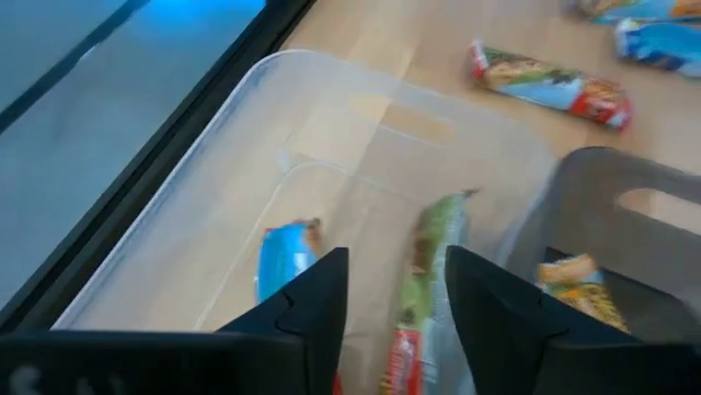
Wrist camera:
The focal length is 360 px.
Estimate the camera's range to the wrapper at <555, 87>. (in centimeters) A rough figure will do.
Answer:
around 26 centimeters
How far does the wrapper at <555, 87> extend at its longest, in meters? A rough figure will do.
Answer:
around 0.12 meters
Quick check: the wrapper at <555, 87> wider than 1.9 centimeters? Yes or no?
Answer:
yes
